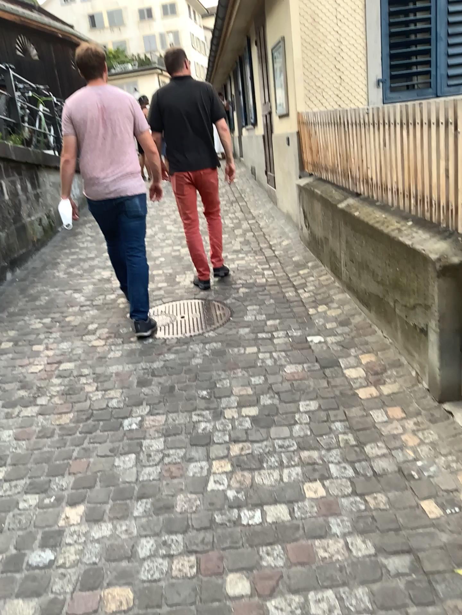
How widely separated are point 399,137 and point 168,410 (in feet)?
6.02

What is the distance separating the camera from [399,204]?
2766 mm

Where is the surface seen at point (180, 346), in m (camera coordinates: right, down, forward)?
(-0.33, 0.26, 3.34)

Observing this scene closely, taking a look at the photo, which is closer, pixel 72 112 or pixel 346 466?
pixel 346 466

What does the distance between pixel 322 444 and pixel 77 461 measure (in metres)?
1.10

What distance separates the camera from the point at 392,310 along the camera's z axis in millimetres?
2938

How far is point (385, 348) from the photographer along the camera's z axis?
2988mm

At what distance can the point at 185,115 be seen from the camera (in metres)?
3.84

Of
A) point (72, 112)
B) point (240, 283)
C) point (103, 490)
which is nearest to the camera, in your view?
point (103, 490)

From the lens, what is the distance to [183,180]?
4.03 m

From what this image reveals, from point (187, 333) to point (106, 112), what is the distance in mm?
1508

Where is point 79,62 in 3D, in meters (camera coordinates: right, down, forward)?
(-0.95, -1.52, 3.20)

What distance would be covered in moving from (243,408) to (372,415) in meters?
0.63

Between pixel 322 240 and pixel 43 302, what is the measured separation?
2429 millimetres

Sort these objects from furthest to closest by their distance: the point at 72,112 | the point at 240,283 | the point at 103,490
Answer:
the point at 240,283 → the point at 72,112 → the point at 103,490

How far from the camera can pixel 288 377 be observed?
9.34ft

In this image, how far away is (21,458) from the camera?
237 cm

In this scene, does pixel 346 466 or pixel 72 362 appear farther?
pixel 72 362

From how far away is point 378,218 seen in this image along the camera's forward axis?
3023mm

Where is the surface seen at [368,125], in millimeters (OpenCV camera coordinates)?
(806, -1072, 3045)

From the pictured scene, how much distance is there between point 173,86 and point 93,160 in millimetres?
1076

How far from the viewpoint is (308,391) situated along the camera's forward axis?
2.69m

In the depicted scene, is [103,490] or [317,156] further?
[317,156]
